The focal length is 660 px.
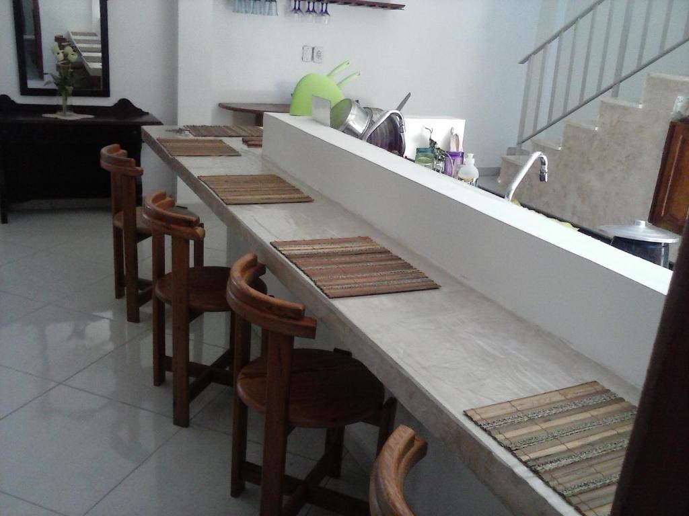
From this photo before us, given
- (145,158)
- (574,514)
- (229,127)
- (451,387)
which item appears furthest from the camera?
(145,158)

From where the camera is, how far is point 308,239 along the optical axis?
75.1 inches

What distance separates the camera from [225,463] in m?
2.14

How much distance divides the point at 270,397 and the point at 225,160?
167 cm

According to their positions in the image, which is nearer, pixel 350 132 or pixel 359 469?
pixel 359 469

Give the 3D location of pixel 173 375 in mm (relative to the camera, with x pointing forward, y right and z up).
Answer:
(2363, -616, -425)

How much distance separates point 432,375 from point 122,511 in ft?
3.90

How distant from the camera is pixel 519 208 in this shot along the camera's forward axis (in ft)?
5.49

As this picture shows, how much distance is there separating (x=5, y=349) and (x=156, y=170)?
266 centimetres

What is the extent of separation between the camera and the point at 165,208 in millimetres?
2334

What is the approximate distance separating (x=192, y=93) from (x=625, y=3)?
12.3ft

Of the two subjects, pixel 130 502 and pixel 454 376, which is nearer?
pixel 454 376

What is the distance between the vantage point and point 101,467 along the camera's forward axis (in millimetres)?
2068

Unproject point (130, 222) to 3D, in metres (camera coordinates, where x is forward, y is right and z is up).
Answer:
(2.93, -0.95, 0.16)

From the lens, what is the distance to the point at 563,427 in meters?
1.03

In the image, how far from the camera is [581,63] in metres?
6.18

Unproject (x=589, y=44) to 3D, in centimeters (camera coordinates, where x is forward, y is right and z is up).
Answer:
(520, 194, 170)

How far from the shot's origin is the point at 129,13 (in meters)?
4.69

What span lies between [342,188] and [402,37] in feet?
13.0

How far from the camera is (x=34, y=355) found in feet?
8.95

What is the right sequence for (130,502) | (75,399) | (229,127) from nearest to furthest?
(130,502) < (75,399) < (229,127)

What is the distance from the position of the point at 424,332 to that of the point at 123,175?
197 cm

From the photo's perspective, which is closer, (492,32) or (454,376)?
(454,376)
